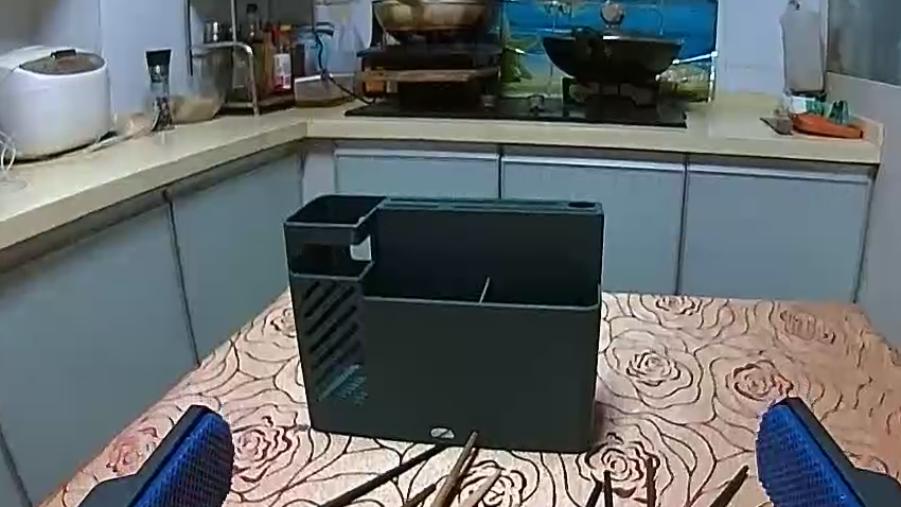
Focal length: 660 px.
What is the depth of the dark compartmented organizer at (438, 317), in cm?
44.5
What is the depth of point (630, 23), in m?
1.67
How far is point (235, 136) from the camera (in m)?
1.16
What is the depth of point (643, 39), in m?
1.32
